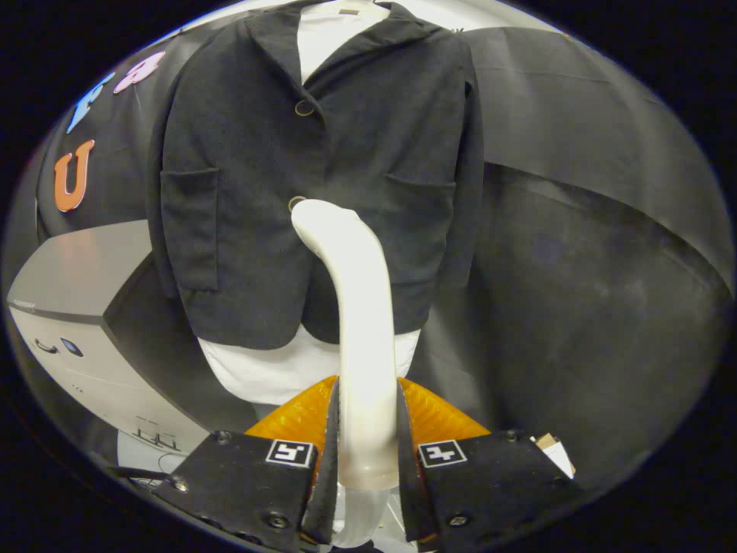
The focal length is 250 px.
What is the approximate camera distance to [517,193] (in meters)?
0.450

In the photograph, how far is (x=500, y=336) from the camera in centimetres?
58.2

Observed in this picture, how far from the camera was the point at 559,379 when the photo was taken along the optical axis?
419mm

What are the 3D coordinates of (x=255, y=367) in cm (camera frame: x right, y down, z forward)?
(-16.3, 14.8, 30.5)

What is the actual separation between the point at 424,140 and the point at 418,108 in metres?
0.049

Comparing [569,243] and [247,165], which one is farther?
[569,243]

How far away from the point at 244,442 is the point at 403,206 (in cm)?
26.7

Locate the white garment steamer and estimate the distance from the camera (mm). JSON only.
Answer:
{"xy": [355, 307], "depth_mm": 129}

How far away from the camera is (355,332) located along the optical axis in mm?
123

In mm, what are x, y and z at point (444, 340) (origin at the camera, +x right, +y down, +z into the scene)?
(257, 250, 792)

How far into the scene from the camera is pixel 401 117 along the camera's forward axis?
217 millimetres

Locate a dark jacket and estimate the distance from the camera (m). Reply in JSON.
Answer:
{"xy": [343, 146], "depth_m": 0.219}

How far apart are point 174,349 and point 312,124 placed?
1.278 ft

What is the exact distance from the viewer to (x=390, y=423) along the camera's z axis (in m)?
0.096

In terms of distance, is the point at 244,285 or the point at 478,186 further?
the point at 478,186

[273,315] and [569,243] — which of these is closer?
[273,315]

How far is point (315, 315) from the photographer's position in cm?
29.4

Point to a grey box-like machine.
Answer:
(82, 292)

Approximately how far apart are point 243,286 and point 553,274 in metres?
0.558

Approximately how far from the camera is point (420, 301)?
1.070 feet

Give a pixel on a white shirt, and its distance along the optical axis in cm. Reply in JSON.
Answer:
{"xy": [274, 369], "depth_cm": 31.5}
